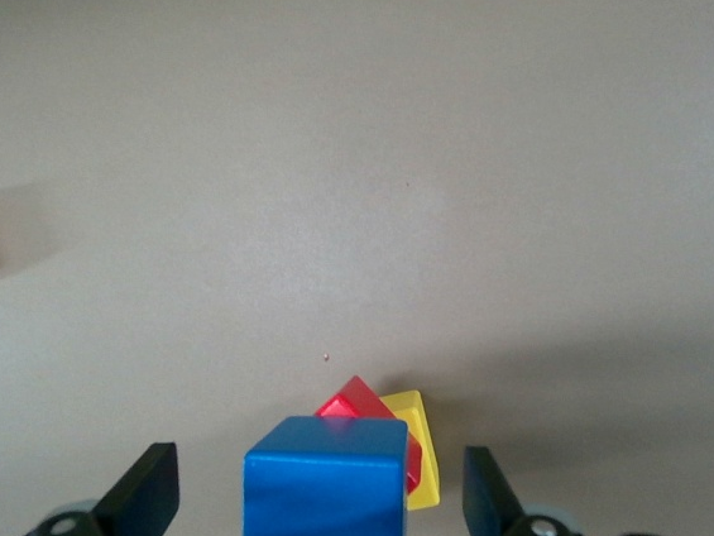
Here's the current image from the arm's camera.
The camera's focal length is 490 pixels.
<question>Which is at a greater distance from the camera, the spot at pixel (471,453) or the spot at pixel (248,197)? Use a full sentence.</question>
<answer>Of the spot at pixel (471,453) and the spot at pixel (248,197), the camera is farther from the spot at pixel (248,197).</answer>
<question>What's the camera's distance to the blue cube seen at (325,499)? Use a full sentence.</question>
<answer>The distance between the lens and the blue cube seen at (325,499) is 139mm.</answer>
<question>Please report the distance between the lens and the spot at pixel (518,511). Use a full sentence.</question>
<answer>From the lens, the spot at pixel (518,511) is about 114mm away.</answer>
